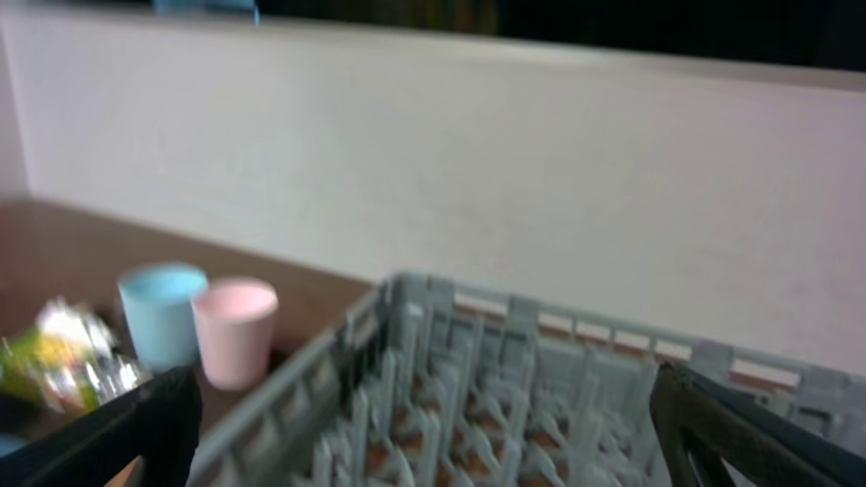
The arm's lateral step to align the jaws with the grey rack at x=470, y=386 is 4.1 centimeters to the right.
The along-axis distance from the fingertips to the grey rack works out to 28.0 centimeters.
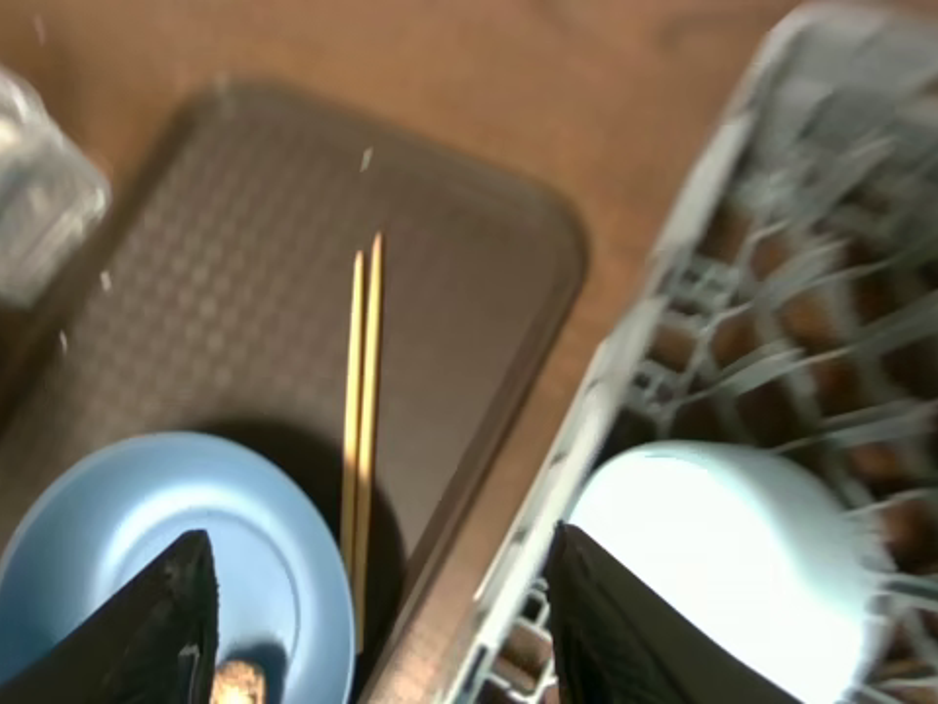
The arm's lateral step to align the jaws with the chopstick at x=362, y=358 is 1.8 centimeters to the left.
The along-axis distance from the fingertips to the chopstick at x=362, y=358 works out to 27.6 centimeters.
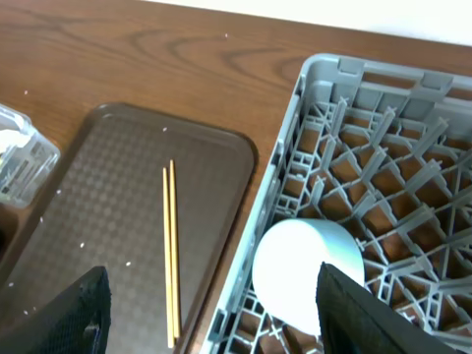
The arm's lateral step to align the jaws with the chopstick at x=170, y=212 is 6.7 centimeters to the left.
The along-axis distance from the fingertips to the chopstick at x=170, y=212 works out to 32.0 centimeters.
